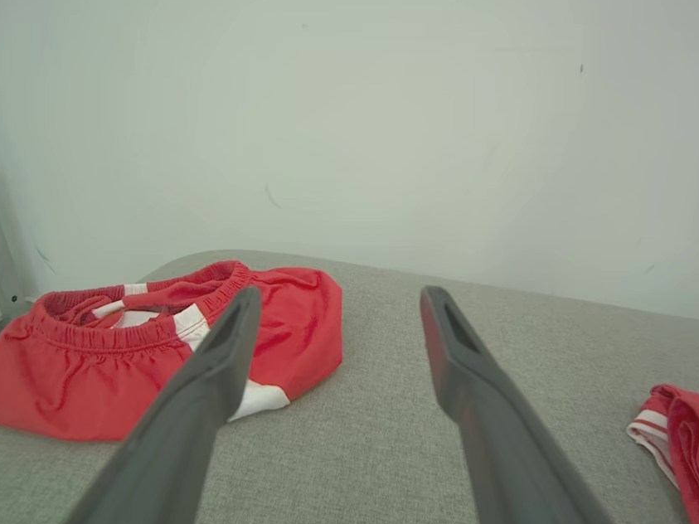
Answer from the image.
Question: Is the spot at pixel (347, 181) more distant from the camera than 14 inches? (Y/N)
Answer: Y

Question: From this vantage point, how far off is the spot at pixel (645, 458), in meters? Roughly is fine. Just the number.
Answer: 0.23

